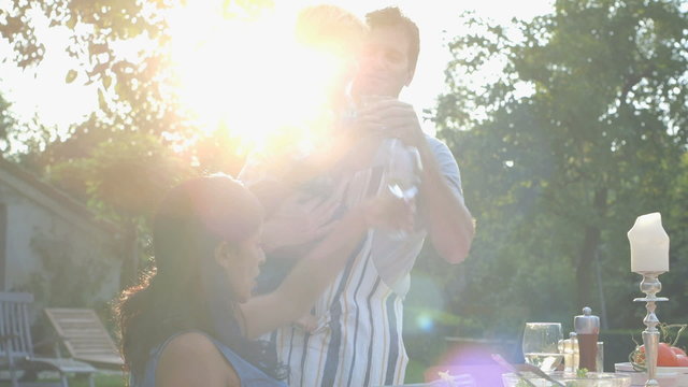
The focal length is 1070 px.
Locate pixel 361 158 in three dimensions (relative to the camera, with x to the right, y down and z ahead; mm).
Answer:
(44, -86, 2639)

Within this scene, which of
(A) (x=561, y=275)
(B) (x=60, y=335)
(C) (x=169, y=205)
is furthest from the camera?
(A) (x=561, y=275)

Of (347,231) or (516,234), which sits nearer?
(347,231)

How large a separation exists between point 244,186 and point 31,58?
7822mm

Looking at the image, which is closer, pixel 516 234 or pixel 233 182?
pixel 233 182

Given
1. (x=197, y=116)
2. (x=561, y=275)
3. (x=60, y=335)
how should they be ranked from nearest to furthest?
(x=60, y=335) < (x=197, y=116) < (x=561, y=275)

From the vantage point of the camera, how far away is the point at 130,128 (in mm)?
30141

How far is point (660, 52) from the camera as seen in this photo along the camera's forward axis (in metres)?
28.7

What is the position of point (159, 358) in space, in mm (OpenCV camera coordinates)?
(-389, 348, 2264)

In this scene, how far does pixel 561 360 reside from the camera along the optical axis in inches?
146

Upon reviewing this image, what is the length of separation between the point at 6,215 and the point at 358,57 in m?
22.0

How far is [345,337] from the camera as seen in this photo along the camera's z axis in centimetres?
262

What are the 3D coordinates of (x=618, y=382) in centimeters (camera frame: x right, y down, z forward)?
(74, 51, 287)

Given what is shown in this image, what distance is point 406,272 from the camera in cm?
274

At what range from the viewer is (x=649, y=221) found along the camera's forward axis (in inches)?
140

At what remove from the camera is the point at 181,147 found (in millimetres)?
29812

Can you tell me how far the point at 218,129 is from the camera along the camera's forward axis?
15.8 metres

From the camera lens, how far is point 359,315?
8.70ft

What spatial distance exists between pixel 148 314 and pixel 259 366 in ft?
0.90

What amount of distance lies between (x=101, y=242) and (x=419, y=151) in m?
23.6

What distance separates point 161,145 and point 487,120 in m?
8.81

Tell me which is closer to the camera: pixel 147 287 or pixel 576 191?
pixel 147 287

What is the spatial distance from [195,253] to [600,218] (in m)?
26.8
